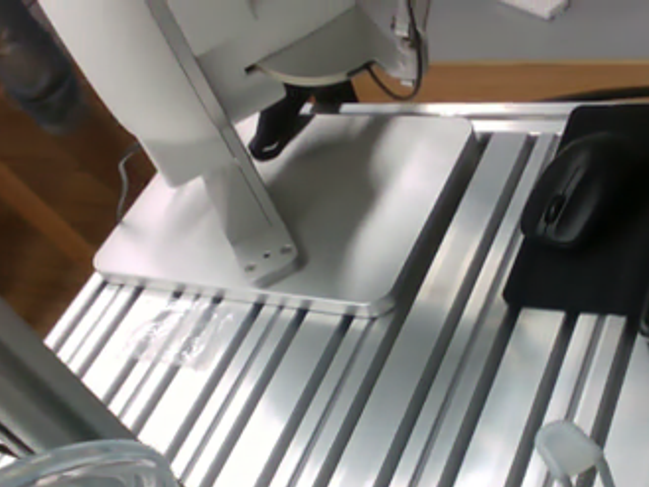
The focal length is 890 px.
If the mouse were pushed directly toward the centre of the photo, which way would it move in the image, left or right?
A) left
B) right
A)
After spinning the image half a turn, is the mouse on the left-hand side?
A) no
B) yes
B)
